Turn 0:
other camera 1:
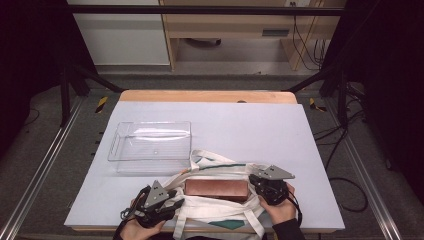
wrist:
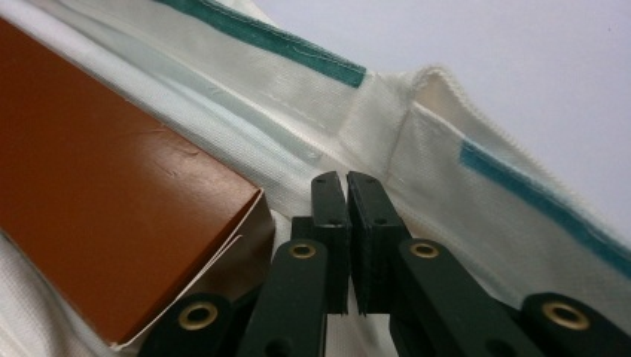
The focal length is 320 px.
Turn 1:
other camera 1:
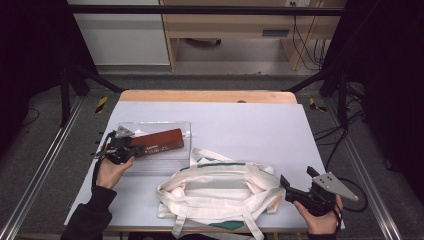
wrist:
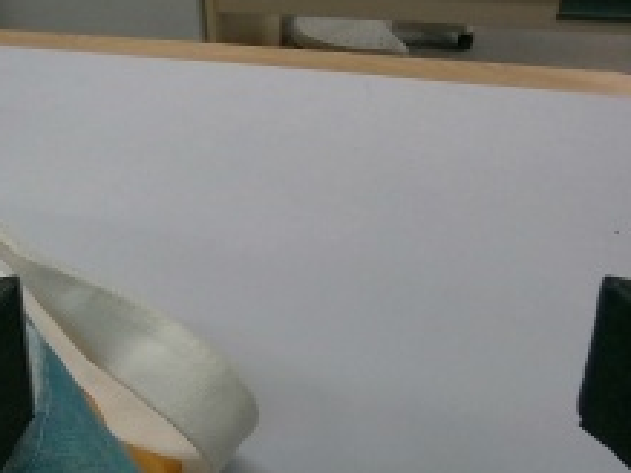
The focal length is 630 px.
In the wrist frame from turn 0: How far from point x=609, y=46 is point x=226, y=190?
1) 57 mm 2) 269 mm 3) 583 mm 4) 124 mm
2)

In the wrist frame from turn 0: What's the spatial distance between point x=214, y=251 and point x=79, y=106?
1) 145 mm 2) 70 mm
2)

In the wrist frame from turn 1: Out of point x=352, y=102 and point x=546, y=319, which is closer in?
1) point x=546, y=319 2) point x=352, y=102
1)

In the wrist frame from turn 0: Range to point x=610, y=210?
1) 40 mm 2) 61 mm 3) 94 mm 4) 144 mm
4)

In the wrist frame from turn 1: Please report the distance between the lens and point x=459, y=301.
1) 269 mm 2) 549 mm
1)

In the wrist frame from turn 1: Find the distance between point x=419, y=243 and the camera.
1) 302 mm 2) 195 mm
1)

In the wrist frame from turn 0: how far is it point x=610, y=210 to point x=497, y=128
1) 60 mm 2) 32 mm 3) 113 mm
1)

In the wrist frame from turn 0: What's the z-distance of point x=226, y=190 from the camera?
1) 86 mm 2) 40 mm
1)

